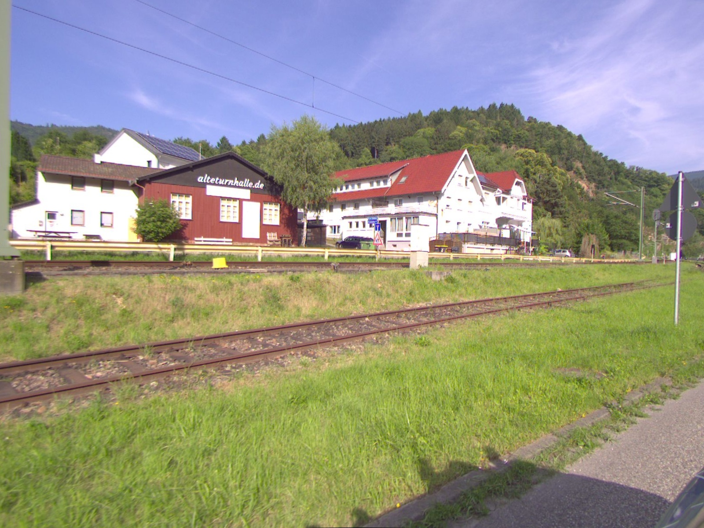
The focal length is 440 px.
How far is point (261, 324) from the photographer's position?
8.72 m

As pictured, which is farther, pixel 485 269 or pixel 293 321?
pixel 485 269

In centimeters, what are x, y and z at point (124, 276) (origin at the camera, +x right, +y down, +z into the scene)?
(-479, 24, 927)

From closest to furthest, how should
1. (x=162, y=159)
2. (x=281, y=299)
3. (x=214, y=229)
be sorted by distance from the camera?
(x=281, y=299) → (x=214, y=229) → (x=162, y=159)

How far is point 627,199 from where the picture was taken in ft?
145

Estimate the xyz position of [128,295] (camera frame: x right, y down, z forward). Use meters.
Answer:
(-4.28, 0.57, 8.44)

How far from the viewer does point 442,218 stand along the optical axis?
4764cm

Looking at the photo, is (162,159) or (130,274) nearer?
(130,274)

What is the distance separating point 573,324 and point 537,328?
83 centimetres

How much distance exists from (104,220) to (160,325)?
109ft

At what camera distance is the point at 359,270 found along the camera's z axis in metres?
14.4

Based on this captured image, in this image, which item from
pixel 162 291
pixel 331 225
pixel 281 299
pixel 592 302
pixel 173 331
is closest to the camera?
pixel 173 331

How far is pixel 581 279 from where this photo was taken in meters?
24.5

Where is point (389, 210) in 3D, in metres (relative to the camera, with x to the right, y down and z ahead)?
(4.12, -5.74, 48.40)

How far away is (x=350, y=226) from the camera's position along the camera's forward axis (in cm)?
5433

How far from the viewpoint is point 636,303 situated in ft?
40.4

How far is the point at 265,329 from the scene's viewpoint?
818 cm

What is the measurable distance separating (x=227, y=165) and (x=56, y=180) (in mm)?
12843

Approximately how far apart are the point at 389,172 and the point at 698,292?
37.9 meters

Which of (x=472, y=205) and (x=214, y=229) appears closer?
(x=214, y=229)

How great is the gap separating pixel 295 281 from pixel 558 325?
6313 mm

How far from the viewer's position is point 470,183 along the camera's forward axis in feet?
169

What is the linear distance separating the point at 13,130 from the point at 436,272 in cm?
1210
